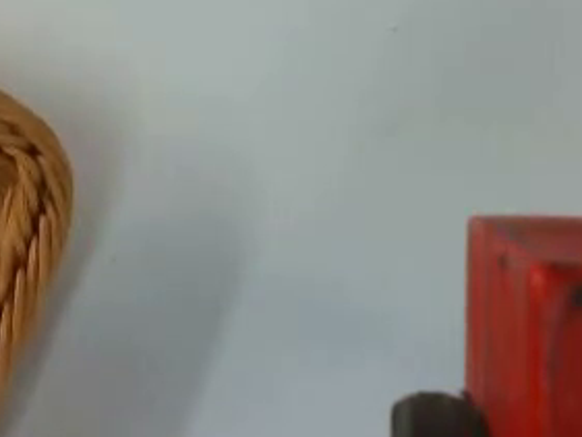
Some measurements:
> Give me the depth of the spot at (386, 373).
about 0.397 metres
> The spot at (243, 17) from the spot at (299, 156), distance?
about 0.055 metres
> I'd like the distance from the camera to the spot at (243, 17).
about 0.433 metres
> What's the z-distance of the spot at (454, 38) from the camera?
about 0.430 metres
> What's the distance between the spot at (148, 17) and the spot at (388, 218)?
about 0.109 metres
